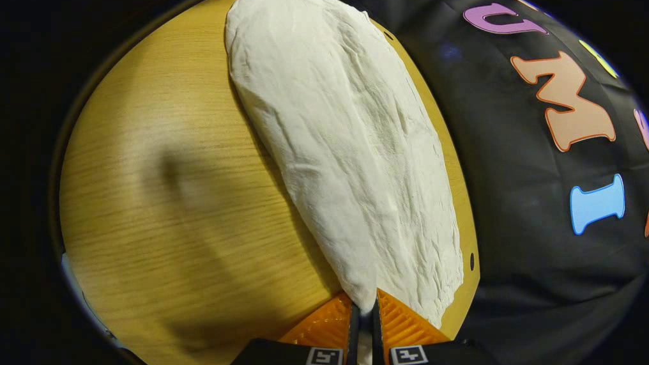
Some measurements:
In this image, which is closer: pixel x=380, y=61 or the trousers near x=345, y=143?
the trousers near x=345, y=143
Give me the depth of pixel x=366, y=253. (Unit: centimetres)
13.3 cm
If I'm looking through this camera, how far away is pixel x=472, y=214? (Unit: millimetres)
555 mm
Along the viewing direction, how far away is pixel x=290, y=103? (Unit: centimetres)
13.1 cm
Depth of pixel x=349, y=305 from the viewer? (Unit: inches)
4.1 in
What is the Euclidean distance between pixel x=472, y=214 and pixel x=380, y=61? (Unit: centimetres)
61.4 cm
